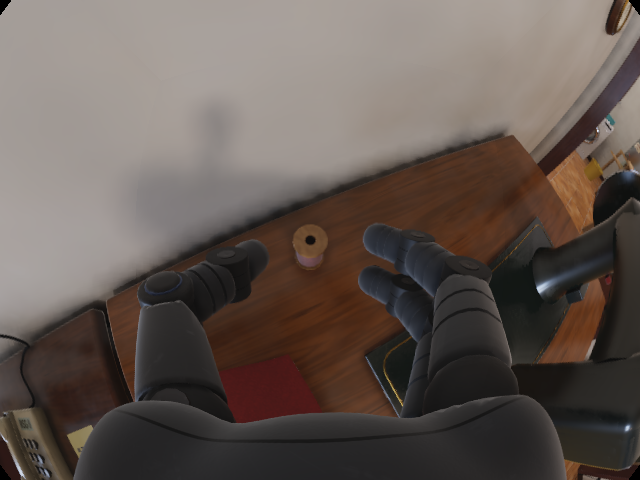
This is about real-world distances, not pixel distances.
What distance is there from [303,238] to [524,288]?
32.2cm

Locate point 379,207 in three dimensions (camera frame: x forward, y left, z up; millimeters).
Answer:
(285, -74, 40)

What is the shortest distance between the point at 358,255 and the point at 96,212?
265 millimetres

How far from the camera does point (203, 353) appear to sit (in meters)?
0.062

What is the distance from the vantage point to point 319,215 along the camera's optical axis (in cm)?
27.5

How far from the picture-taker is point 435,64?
0.552 ft

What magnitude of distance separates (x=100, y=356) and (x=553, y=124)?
157.3 centimetres

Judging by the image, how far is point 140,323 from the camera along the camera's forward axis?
0.212ft

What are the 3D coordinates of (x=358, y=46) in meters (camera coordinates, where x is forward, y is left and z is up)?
(0.130, -0.028, 0.142)

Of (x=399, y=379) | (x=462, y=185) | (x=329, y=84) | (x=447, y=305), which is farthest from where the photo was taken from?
(x=462, y=185)

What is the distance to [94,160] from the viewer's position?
0.101 m

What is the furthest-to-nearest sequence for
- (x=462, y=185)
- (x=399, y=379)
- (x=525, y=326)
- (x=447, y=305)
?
(x=462, y=185), (x=525, y=326), (x=399, y=379), (x=447, y=305)

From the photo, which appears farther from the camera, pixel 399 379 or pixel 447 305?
pixel 399 379

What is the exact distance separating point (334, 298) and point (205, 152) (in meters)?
0.183

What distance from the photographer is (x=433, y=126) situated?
274mm

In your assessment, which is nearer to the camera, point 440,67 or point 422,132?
point 440,67

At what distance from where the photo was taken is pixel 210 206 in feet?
0.713

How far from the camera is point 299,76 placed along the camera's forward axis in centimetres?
13.8

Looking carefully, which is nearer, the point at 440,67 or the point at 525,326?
the point at 440,67

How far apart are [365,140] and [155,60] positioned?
0.216m

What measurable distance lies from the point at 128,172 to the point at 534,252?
0.515 meters

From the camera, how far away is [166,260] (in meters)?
0.254

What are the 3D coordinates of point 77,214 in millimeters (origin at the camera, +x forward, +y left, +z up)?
(120, 201, 21)
